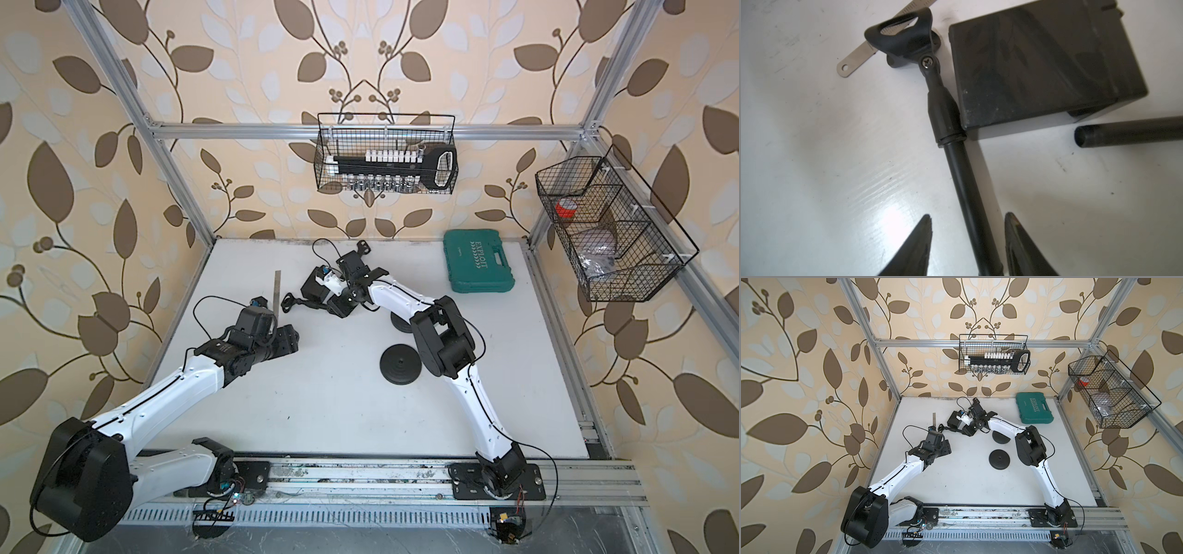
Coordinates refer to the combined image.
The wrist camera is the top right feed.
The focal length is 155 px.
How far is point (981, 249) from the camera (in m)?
0.108
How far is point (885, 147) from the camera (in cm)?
14.3
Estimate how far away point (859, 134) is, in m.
0.149
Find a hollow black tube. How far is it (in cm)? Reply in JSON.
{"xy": [1127, 133], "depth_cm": 11.1}
